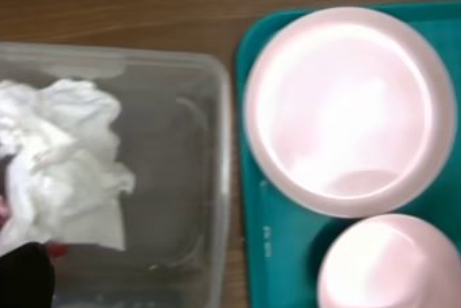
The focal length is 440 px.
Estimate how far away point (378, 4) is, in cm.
41.6
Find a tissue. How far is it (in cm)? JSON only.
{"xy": [49, 124], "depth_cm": 33.3}
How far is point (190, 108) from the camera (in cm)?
39.8
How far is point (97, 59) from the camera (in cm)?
31.3
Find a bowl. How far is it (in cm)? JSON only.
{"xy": [350, 100], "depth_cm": 40.5}
